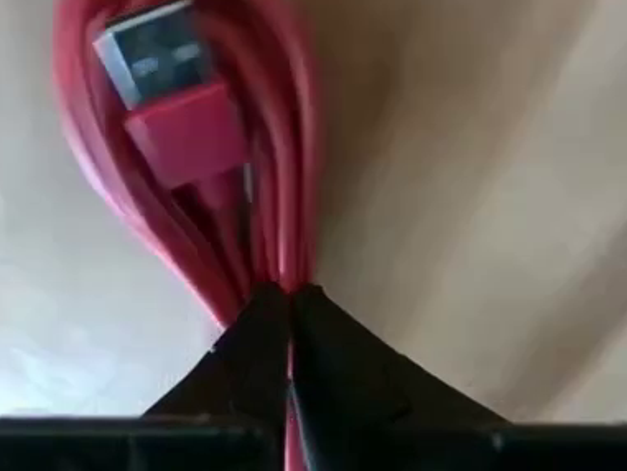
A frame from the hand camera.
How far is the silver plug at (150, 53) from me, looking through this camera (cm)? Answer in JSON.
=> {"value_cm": 7.9}
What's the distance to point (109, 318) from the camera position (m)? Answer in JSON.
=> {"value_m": 0.122}
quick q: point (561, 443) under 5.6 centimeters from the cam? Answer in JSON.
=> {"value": true}
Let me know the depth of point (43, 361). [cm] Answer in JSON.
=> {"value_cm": 13.2}
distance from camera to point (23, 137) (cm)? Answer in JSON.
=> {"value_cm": 9.3}
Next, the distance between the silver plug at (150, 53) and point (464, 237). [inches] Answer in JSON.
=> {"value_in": 2.7}
